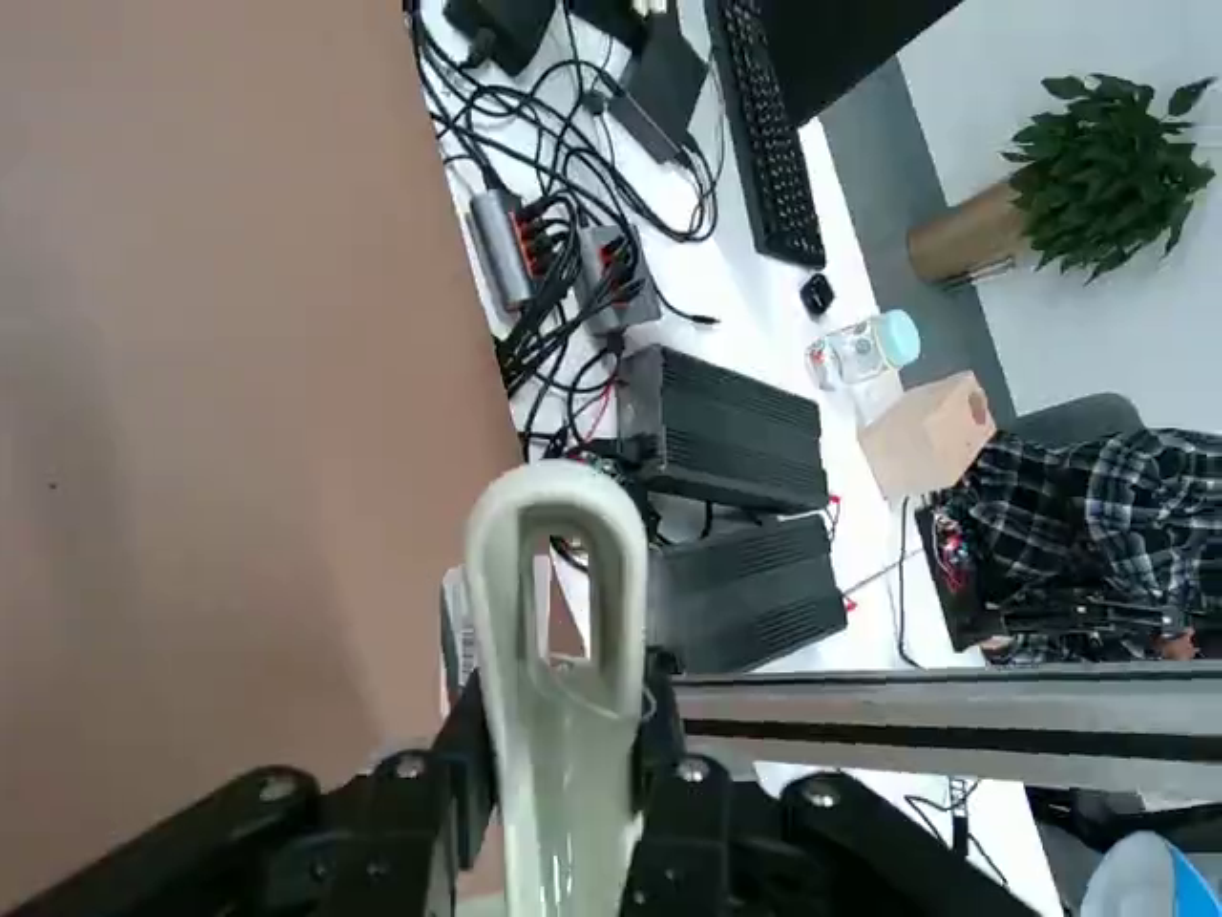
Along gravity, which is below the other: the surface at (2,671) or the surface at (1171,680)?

The surface at (2,671).

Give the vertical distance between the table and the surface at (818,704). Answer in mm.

233 mm.

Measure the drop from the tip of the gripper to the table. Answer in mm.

331 mm.

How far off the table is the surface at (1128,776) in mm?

363 mm.

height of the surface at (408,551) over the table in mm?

0 mm.

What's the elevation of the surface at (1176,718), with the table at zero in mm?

384 mm.

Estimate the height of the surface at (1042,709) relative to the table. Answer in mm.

340 mm.

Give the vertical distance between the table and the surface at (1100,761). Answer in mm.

355 mm.

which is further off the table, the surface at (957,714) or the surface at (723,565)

The surface at (957,714).

